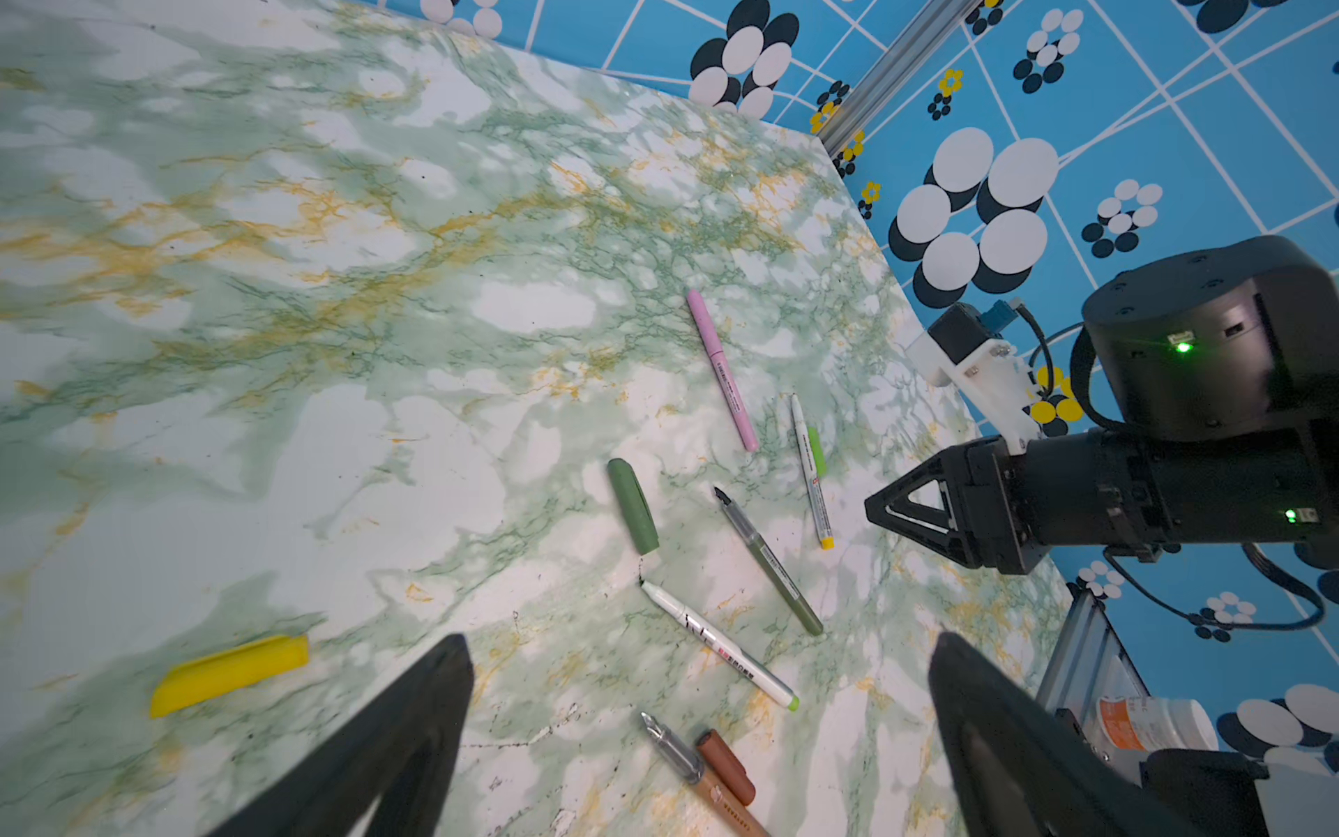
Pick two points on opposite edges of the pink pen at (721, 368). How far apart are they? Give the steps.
Actual size ≈ 13.7 cm
Opposite edges: (691, 290), (753, 451)
Apparent size = sqrt((753 - 691)^2 + (451 - 290)^2) = 173 px
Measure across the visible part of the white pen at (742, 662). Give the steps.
Actual size ≈ 12.6 cm
Opposite edges: (644, 581), (797, 707)
Apparent size = sqrt((797 - 644)^2 + (707 - 581)^2) = 198 px
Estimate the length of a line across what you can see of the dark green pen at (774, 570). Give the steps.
Actual size ≈ 12.2 cm
Opposite edges: (716, 487), (819, 634)
Apparent size = sqrt((819 - 716)^2 + (634 - 487)^2) = 179 px
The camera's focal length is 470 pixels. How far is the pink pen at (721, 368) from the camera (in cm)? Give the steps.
Distance from the camera = focal length * actual size / apparent size = 470 * 13.7 / 173 = 37.2 cm
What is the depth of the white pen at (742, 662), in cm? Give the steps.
Distance from the camera = focal length * actual size / apparent size = 470 * 12.6 / 198 = 29.9 cm
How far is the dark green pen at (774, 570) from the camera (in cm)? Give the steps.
Distance from the camera = focal length * actual size / apparent size = 470 * 12.2 / 179 = 32.0 cm
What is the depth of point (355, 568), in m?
0.210
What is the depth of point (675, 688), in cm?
26.9
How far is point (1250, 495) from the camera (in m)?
0.197
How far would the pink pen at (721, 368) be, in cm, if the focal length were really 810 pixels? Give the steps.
Distance from the camera = focal length * actual size / apparent size = 810 * 13.7 / 173 = 64.1 cm
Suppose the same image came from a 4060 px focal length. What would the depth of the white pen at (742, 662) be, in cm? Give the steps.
Distance from the camera = focal length * actual size / apparent size = 4060 * 12.6 / 198 = 258.4 cm
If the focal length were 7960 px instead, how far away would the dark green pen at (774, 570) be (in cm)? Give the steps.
Distance from the camera = focal length * actual size / apparent size = 7960 * 12.2 / 179 = 542.5 cm
